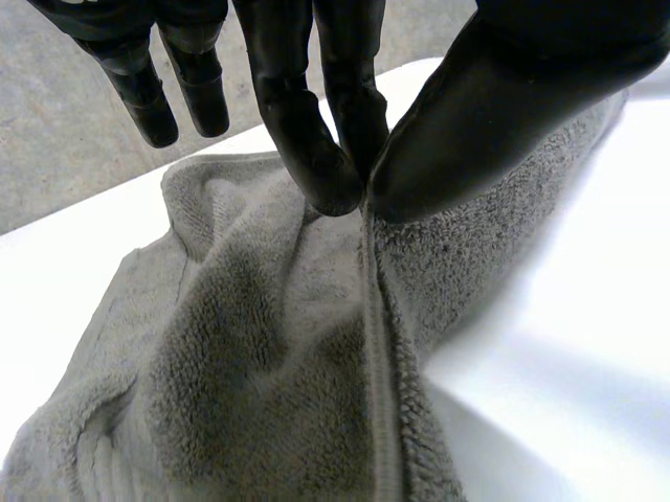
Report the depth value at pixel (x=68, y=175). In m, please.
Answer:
0.658 metres
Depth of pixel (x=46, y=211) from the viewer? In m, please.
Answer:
0.652 metres
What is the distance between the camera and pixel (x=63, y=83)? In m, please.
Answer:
0.622 metres
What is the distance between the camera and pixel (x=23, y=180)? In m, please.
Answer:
0.628 metres
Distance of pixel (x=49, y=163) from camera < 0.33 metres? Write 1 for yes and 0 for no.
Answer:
0
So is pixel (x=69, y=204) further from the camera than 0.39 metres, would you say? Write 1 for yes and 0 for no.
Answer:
1
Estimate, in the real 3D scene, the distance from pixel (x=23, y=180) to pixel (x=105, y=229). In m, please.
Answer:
0.216 metres
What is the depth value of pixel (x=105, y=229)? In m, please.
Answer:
0.538 metres
